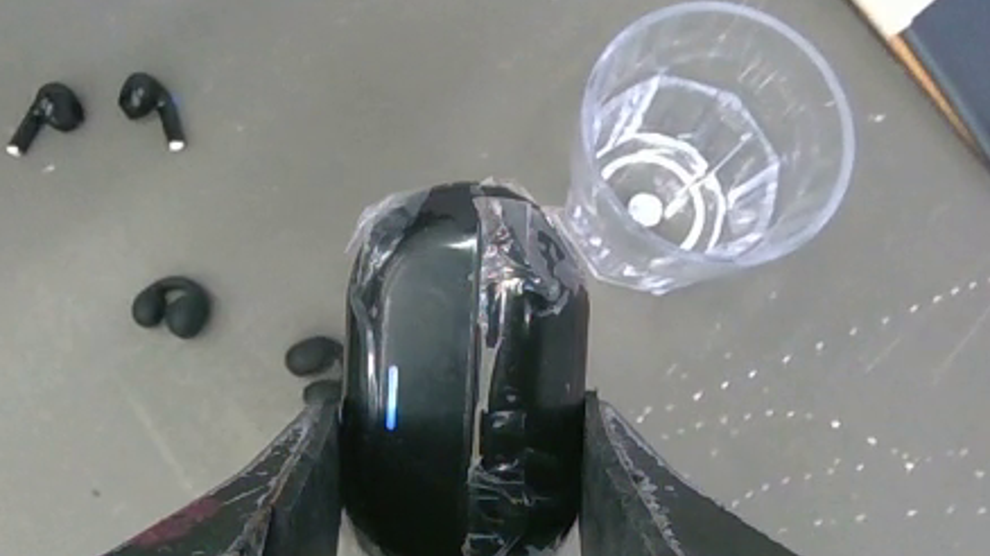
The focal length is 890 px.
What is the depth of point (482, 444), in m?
0.121
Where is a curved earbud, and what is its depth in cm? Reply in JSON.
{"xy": [143, 98], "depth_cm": 33.0}
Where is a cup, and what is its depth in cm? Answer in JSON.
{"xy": [717, 132], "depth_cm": 32.6}
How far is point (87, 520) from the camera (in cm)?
31.2
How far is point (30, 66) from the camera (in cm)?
33.9
